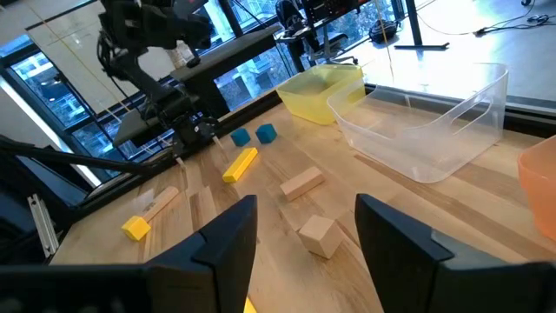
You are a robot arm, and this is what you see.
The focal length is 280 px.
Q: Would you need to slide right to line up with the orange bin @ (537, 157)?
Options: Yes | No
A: Yes
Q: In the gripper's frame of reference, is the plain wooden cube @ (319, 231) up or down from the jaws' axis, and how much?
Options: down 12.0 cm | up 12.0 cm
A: down 12.0 cm
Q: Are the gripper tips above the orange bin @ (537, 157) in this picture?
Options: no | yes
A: no
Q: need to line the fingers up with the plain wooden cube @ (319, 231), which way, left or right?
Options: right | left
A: right
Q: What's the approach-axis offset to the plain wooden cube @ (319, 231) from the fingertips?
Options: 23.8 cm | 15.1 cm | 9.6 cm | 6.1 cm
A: 15.1 cm
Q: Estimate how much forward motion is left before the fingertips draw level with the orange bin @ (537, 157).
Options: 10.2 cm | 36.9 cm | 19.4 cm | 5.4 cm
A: 10.2 cm
